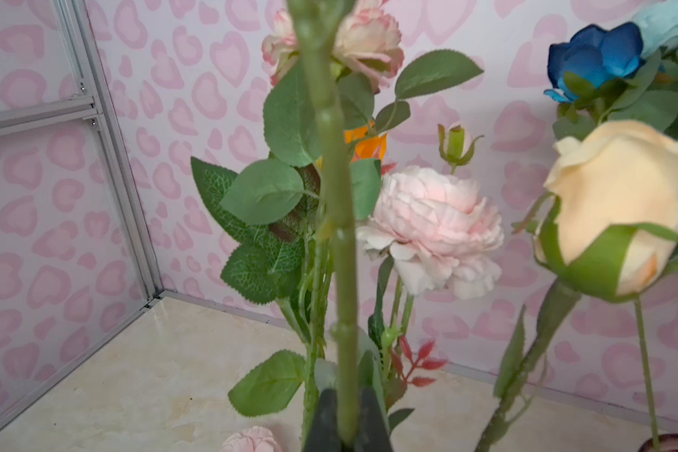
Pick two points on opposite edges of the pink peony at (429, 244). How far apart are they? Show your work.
Actual span ≈ 5.3 cm
Edges: (426, 290), (435, 171)
Apparent span = √((435 - 426)² + (290 - 171)²) = 119 px
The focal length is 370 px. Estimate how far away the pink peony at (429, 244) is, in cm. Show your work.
Distance = focal length · actual span / apparent span = 370 · 5.3 / 119 = 16.5 cm
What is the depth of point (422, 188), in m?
0.174
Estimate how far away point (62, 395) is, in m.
0.587
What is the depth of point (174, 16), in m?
0.585
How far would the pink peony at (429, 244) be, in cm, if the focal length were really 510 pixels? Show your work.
Distance = focal length · actual span / apparent span = 510 · 5.3 / 119 = 22.7 cm
